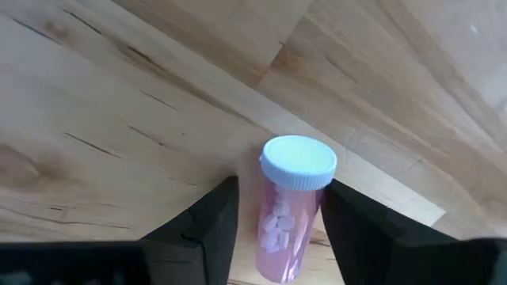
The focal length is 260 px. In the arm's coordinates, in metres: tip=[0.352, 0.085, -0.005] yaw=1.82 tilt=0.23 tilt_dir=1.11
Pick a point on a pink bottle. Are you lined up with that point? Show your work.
Pink bottle: pixel (287, 207)
Spot straight below the gripper: (284, 186)
Gap right in the picture ≈ -0.005 m
Gap up in the picture ≈ 0.006 m (as if seen from straight overhead; perspective puts the point's pixel below the landing spot)
Picture right, in the arm's axes = (cos(yaw), sin(yaw)) = (cos(1.82), sin(1.82)) = (-0.247, 0.969)
Picture up, in the arm's axes = (-sin(yaw), cos(yaw)) = (-0.969, -0.247)
Move = gap right × picture right + gap up × picture up = -0.005 × (-0.247, 0.969) + 0.006 × (-0.969, -0.247) = (-0.005, -0.006) m
Goal = tip + move = (0.352, 0.085) + (-0.005, -0.006) = (0.347, 0.079) m
Length of the move = √((-0.005)² + (-0.006)²) = 0.008 m
Lined up (within 0.02 m)? 0.008 < 0.02, so yes
